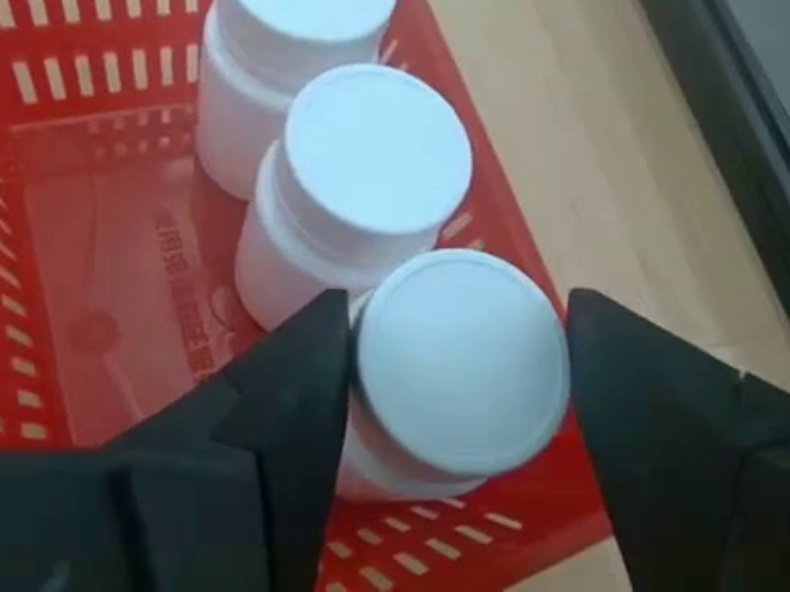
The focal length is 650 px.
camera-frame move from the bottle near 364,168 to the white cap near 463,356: 1.5 cm right, 3.0 cm down and 2.0 cm back
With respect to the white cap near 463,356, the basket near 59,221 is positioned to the left in the frame.
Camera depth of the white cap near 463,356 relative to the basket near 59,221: closer.
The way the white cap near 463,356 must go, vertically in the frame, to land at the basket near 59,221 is up.
